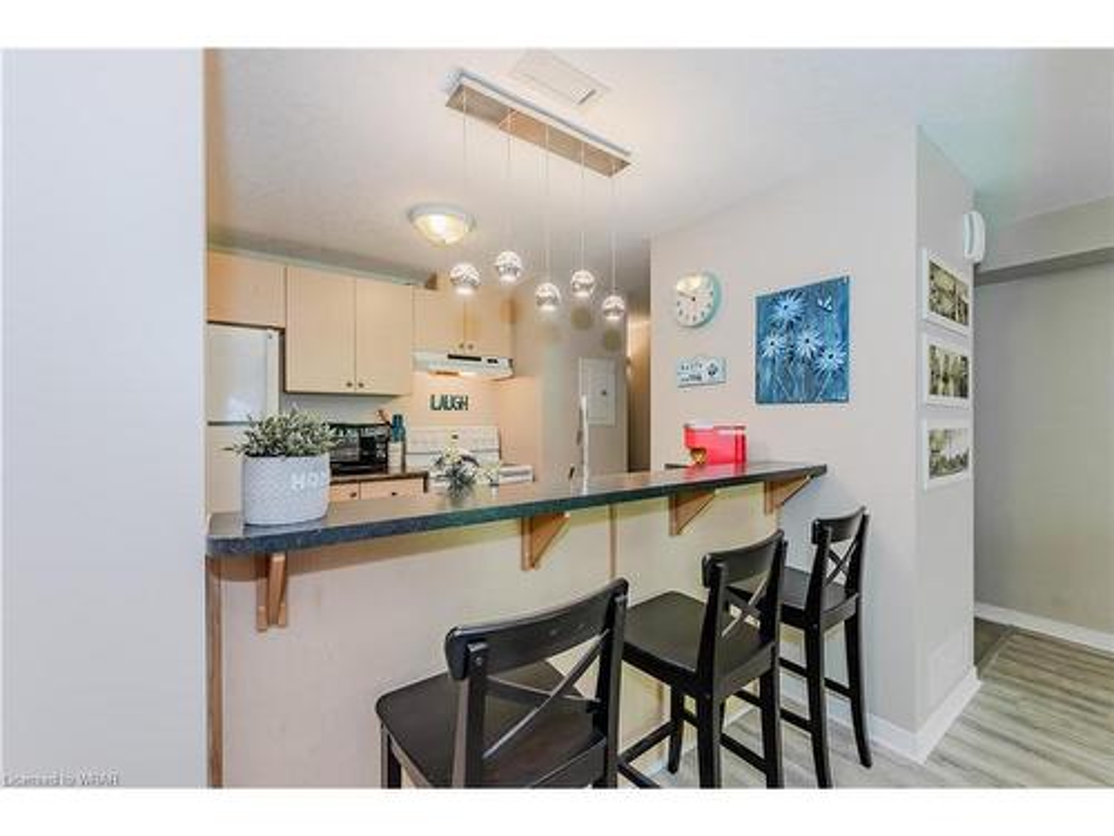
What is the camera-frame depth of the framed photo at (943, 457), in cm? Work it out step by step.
Opposite edges: (946, 419), (946, 481)
True size parallel to the image plane: about 26.9 cm
Apparent size = 481 - 419 = 62 px
Focal length: about 480 px
Distance from the camera = focal length * true size / apparent size = 480 * 26.9 / 62 = 208.3 cm
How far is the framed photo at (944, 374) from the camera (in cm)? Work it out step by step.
Opposite edges: (947, 341), (948, 403)
True size parallel to the image plane: about 26.7 cm
Apparent size = sqrt((948 - 947)^2 + (403 - 341)^2) = 62 px
Distance from the camera = focal length * true size / apparent size = 480 * 26.7 / 62 = 206.7 cm
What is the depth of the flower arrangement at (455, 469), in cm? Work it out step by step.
Opposite edges: (430, 472), (481, 472)
True size parallel to the image plane: about 15.3 cm
Apparent size = 481 - 430 = 51 px
Distance from the camera = focal length * true size / apparent size = 480 * 15.3 / 51 = 144.0 cm
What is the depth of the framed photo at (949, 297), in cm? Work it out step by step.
Opposite edges: (924, 251), (969, 333)
True size parallel to the image plane: about 39.9 cm
Apparent size = sqrt((969 - 924)^2 + (333 - 251)^2) = 94 px
Distance from the camera = focal length * true size / apparent size = 480 * 39.9 / 94 = 203.7 cm
